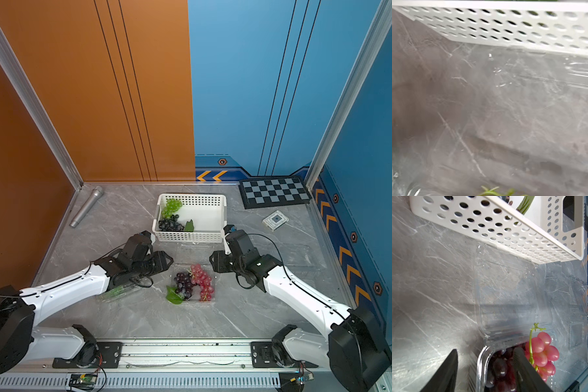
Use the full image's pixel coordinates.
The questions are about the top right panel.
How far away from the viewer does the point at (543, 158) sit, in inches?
8.8
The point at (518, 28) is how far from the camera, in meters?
0.219
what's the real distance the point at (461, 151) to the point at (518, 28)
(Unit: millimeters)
141
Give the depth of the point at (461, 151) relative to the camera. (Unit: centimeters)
28.9
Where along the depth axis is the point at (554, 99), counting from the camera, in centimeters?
23.4
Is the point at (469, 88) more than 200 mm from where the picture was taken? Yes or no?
yes
